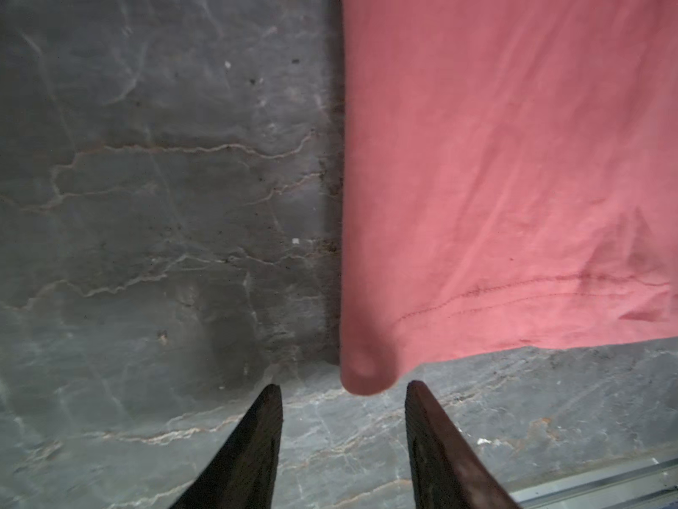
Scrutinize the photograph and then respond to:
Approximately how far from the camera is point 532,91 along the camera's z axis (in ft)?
0.278

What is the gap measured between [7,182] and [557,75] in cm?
15.7

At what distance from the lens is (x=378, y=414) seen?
0.127m

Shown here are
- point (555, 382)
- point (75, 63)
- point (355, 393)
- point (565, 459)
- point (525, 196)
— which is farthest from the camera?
point (565, 459)

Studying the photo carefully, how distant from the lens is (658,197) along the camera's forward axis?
10.7cm

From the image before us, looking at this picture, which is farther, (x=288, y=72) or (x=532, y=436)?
(x=532, y=436)

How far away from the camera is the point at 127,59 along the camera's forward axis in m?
0.072

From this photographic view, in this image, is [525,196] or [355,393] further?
[355,393]

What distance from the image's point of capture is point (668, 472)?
0.207m

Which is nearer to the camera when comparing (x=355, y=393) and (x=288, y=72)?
(x=288, y=72)

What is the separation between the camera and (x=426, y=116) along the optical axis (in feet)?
0.277

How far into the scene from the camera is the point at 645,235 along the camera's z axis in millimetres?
112

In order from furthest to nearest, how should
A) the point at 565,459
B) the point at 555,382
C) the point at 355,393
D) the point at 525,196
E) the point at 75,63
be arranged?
1. the point at 565,459
2. the point at 555,382
3. the point at 355,393
4. the point at 525,196
5. the point at 75,63

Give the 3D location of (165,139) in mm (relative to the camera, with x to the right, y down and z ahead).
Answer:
(-48, -30, 79)

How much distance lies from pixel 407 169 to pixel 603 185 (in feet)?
0.244

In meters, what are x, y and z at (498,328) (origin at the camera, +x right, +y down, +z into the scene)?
(0.063, 0.027, 0.111)

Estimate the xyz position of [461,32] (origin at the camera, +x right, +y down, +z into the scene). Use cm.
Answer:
(3.4, -5.8, 7.7)

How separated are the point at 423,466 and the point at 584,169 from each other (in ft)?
0.340

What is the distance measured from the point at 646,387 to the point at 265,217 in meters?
0.237

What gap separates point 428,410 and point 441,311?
3.7cm

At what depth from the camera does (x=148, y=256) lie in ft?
0.286

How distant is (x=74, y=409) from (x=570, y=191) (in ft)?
0.592

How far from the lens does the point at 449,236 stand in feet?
0.310
